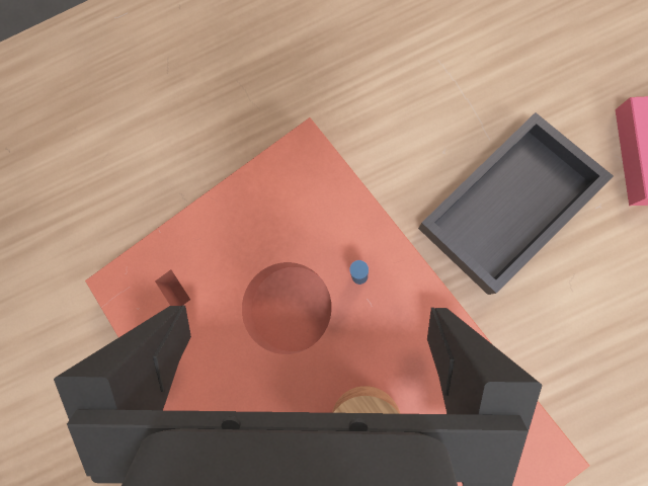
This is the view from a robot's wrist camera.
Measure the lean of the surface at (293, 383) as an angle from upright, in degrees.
90°
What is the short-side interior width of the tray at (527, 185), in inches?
1.5 inches
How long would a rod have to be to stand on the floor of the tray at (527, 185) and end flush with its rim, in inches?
0.4 inches
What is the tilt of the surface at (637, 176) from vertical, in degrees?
1°
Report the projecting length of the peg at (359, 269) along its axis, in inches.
1.0 inches
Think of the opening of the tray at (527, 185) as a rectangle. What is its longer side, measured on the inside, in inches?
2.8 inches
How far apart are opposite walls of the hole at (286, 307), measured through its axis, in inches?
1.7 inches
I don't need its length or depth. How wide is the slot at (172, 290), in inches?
0.4 inches
